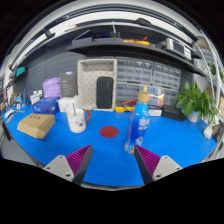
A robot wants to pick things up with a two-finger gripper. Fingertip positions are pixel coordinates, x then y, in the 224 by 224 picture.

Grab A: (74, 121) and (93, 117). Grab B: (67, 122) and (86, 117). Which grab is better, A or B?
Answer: B

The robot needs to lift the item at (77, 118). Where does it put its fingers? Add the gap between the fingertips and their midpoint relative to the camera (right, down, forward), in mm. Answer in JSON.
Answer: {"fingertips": [[67, 117], [85, 114]], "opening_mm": 90, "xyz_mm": [-171, 22, 385]}

